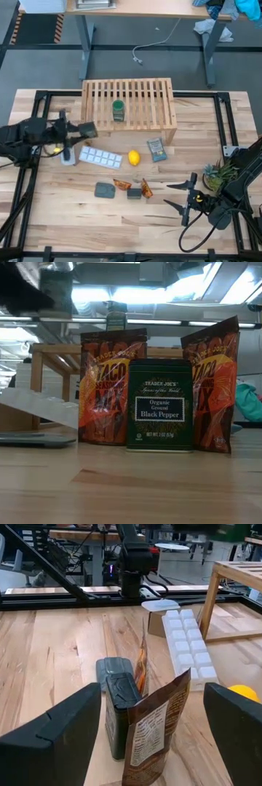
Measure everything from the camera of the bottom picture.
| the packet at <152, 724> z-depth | 20 centimetres |
